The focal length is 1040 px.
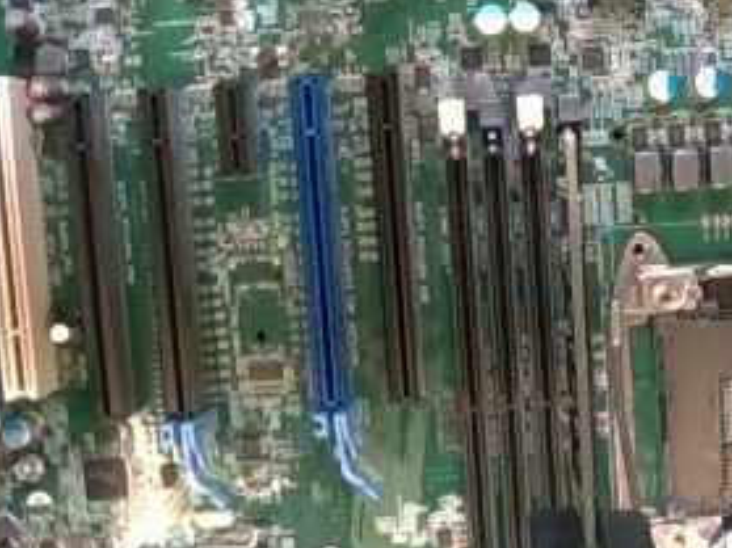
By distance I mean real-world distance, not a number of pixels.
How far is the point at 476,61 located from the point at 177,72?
0.083 meters

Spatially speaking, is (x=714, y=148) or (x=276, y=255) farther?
(x=276, y=255)

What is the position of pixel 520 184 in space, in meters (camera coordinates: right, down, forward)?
(0.043, -0.025, 0.282)

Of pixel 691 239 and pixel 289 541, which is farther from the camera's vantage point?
pixel 289 541

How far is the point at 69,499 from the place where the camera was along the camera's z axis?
0.307m

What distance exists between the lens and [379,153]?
0.279 meters

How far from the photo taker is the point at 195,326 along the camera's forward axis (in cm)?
29.5

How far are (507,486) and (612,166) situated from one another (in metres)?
0.095

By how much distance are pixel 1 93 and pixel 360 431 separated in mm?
132

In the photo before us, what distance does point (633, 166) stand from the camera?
27.7 cm

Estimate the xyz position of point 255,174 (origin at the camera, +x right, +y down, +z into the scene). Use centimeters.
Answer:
(-2.9, -2.7, 28.9)

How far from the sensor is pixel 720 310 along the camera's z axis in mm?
279

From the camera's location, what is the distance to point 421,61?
0.936ft

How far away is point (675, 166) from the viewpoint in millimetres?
273

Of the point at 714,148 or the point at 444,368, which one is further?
the point at 444,368

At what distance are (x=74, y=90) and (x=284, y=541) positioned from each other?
139 millimetres

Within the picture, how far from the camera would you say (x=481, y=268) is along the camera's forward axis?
0.938 feet

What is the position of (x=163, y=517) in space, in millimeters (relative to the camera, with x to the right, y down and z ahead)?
(-56, 69, 305)

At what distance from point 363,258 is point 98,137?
0.078m

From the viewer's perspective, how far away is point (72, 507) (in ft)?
1.008

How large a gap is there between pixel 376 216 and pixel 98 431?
10.1cm
